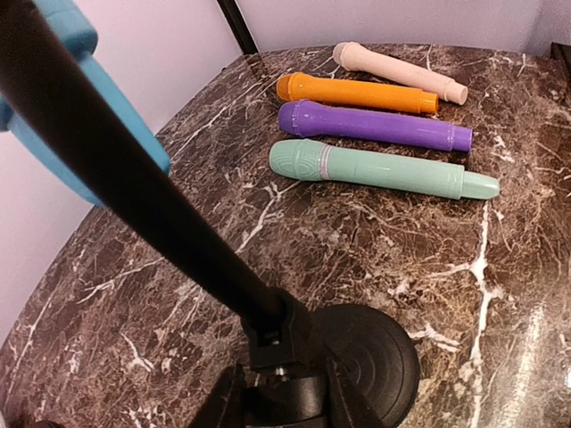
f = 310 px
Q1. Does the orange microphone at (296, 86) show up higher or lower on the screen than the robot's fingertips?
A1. Higher.

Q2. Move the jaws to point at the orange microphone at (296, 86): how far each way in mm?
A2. 21 mm to the right, then 88 mm up.

